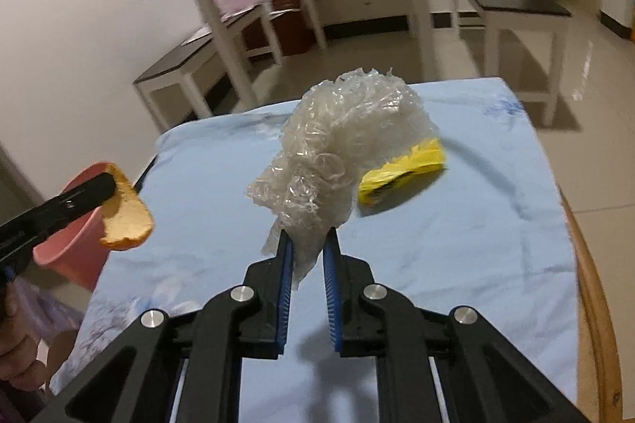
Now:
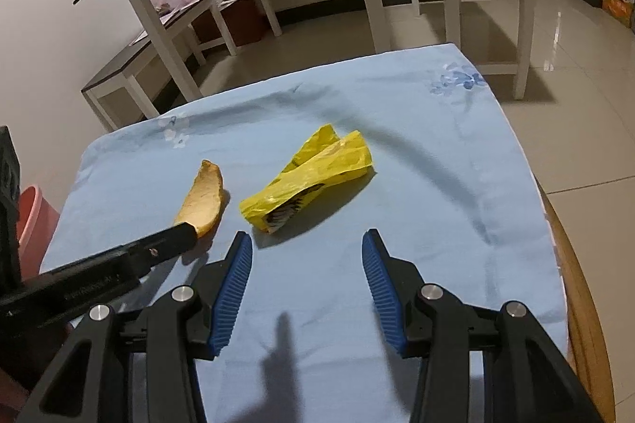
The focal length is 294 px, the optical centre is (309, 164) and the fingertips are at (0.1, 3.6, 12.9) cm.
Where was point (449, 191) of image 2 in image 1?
[497, 184]
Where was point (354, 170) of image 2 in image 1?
[433, 164]
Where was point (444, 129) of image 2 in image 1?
[493, 141]
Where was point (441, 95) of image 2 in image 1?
[491, 117]
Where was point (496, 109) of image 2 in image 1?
[531, 132]
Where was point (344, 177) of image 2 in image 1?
[426, 169]
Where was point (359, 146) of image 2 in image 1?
[436, 149]
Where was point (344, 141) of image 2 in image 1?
[422, 144]
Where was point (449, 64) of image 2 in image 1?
[497, 94]
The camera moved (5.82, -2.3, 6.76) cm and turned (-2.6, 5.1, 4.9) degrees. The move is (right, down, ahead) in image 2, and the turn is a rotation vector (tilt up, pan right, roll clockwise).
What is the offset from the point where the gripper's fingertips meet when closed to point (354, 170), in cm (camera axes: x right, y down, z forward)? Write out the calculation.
In image 1: (433, 164)
Lens distortion: too large to triangulate
Depth ≈ 18.7 cm
Right of the camera = (x - centre x) * depth / focal length = (354 - 309) * 18.7 / 294 = 2.9 cm
Down from the camera = (y - centre y) * depth / focal length = (170 - 164) * 18.7 / 294 = 0.4 cm
Offset = (right, down, depth) - fingertips = (2.9, 0.4, 18.7) - (0.1, 3.6, 12.9) = (2.8, -3.2, 5.8) cm
If I closed now, would that point be between the fingertips? no
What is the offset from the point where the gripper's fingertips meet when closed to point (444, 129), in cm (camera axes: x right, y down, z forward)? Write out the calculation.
In image 1: (493, 141)
Lens distortion: too large to triangulate
Depth ≈ 19.4 cm
Right of the camera ≈ 9.7 cm
Down from the camera ≈ -2.5 cm
Offset = (right, down, depth) - fingertips = (9.7, -2.5, 19.4) - (0.1, 3.6, 12.9) = (9.6, -6.1, 6.5) cm
If I closed now, would that point be between the fingertips? no
